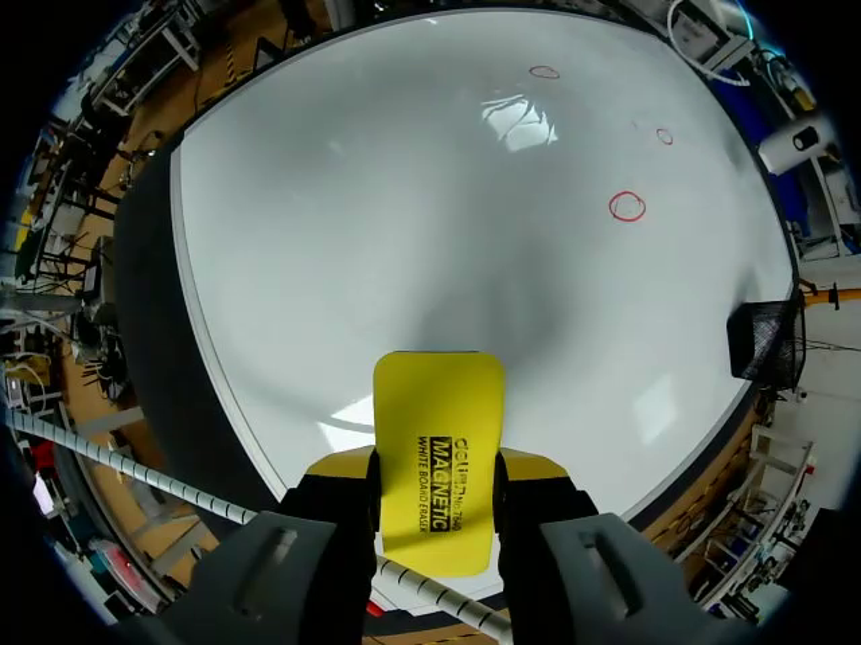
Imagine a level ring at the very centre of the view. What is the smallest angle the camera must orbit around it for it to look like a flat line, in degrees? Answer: About 89 deg
